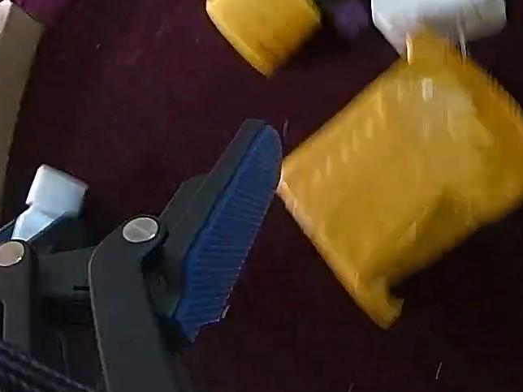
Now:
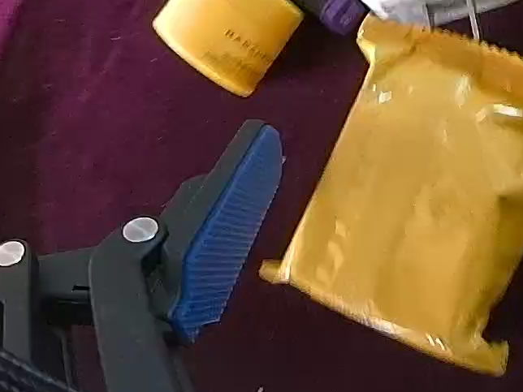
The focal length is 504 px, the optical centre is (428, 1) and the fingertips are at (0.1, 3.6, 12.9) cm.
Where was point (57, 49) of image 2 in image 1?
[111, 16]
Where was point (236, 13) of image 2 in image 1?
[273, 11]
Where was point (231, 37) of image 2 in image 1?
[266, 29]
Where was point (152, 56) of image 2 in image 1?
[196, 35]
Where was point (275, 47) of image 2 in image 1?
[298, 43]
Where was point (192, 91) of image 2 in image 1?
[226, 68]
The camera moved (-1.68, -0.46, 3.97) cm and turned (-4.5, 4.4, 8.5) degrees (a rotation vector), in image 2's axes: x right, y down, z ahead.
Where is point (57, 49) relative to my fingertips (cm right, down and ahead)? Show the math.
Same point in image 1: (111, 16)
Lens distortion: too large to triangulate
Estimated depth ≈ 21.8 cm
Right of the camera ≈ -20.2 cm
Down from the camera ≈ 2.6 cm
From the fingertips = (right, down, depth) − fingertips = (-20.2, 2.6, 21.8) − (0.1, 3.6, 12.9) = (-20.3, -1.0, 8.9) cm
Between the fingers? no
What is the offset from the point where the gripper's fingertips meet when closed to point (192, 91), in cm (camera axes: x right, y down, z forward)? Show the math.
Same point in image 1: (226, 68)
Lens distortion: noticeable, but triangulation still works here
With the camera's turn undone = (226, 68) rotated by (4.5, -4.4, -8.5) degrees = (192, 62)
Parallax in y = 62 − 91 = -29 px
Pixels from centre = 62 − 1 = 61 px
Depth = (focal length × move down − pixels from centre × move ahead) / parallax = (504 × (-0.46) − 61 × 3.97) / (-29) = (-231.84 − 242.17) / (-29) = -474.01 / (-29) = 16.3 cm
Right of the camera ≈ -8.4 cm
Down from the camera ≈ 3.2 cm
From the fingertips = (right, down, depth) − fingertips = (-8.4, 3.2, 16.3) − (0.1, 3.6, 12.9) = (-8.5, -0.4, 3.4) cm
Between the fingers? no
